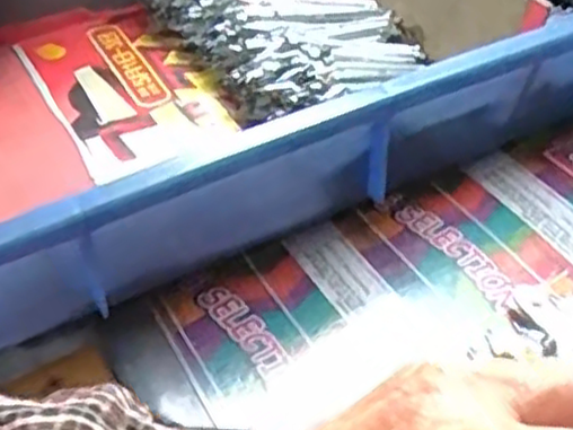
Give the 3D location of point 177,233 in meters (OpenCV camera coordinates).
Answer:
(-0.048, 0.008, 0.363)

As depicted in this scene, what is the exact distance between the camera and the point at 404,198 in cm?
43.2

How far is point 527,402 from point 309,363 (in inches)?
5.63

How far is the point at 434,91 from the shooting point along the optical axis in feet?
1.274

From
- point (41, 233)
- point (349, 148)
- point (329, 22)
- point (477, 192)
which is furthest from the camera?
point (329, 22)

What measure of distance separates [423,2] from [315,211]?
167 mm

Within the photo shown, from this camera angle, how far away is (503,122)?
1.465 ft

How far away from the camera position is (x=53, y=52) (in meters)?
0.544

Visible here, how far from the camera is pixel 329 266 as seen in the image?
40.3 cm

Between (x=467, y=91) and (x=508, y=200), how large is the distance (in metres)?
0.065

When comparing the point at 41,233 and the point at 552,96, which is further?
the point at 552,96

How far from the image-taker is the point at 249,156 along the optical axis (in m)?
0.352

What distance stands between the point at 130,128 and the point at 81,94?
1.92 inches

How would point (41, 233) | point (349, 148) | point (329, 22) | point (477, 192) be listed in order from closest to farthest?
1. point (41, 233)
2. point (349, 148)
3. point (477, 192)
4. point (329, 22)

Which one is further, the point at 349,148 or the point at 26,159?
the point at 26,159

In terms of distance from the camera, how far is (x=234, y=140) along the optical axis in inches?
13.93

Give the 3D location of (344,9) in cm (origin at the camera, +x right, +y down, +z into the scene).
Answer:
(3.7, -13.0, 51.3)

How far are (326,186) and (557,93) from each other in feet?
0.492

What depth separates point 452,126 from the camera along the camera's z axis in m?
0.425

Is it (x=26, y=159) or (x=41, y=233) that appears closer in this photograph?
(x=41, y=233)

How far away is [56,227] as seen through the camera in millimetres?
317

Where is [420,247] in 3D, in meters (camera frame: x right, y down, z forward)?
(0.067, 0.016, 0.412)

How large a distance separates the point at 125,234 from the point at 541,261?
20.2 centimetres
